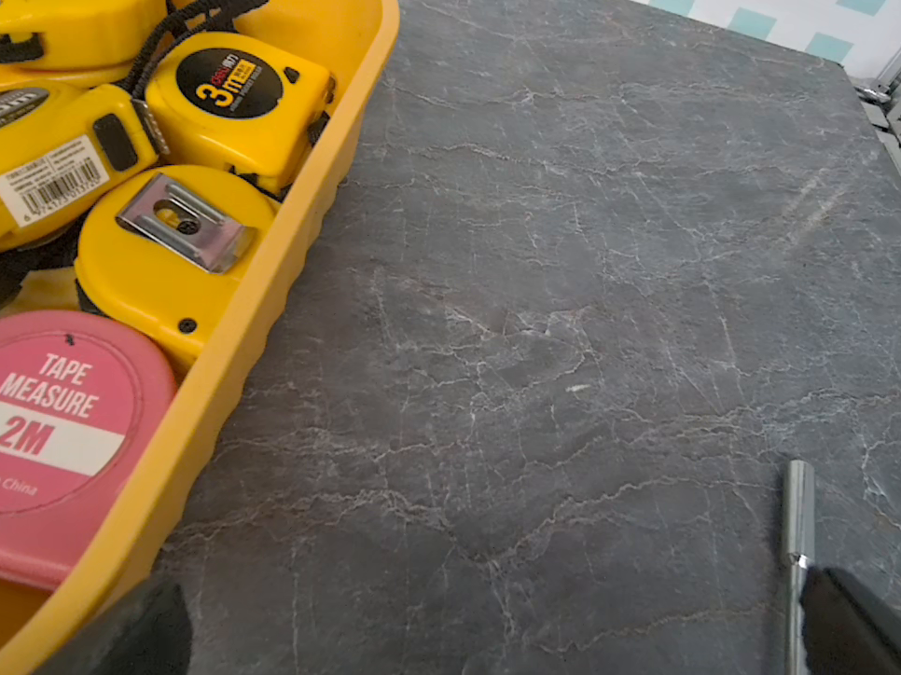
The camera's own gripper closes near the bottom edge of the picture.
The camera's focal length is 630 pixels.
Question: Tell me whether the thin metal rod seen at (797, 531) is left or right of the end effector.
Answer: right

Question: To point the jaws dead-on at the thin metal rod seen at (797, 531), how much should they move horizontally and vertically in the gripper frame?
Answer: right: 0.097 m, then down: 0.070 m

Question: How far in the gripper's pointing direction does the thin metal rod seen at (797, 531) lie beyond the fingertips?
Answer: about 0.083 m

